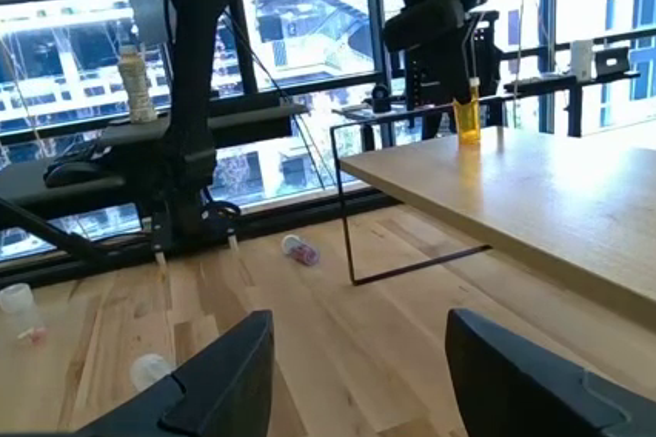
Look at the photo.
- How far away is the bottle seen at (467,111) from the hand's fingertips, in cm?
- 43 cm
